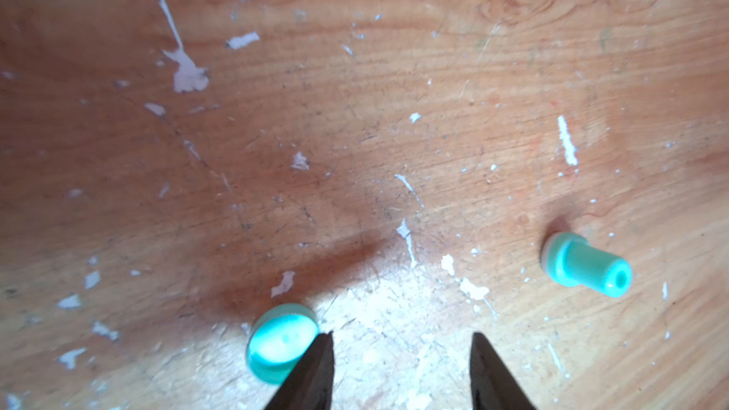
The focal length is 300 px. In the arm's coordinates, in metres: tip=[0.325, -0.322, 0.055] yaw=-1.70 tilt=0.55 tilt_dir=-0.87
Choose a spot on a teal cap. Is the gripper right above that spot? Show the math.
Teal cap: pixel (285, 330)
Going straight down, the gripper lands at: (366, 299)
Gap right in the picture ≈ -0.033 m
Gap up in the picture ≈ -0.003 m
Picture right, in the arm's axes = (cos(yaw), sin(yaw)) = (cos(-1.70), sin(-1.70)) = (-0.129, -0.992)
Picture up, in the arm's axes = (-sin(yaw), cos(yaw)) = (0.992, -0.129)
Move = gap right · picture right + gap up · picture up = -0.033 · (-0.129, -0.992) + (-0.003) · (0.992, -0.129) = (0.001, 0.033) m
New position = tip + move = (0.325, -0.322) + (0.001, 0.033) = (0.326, -0.289) m
Length of the move = √(0.001² + 0.033²) = 0.033 m
Lined up (within 0.02 m)? 0.033 ≥ 0.02, so no
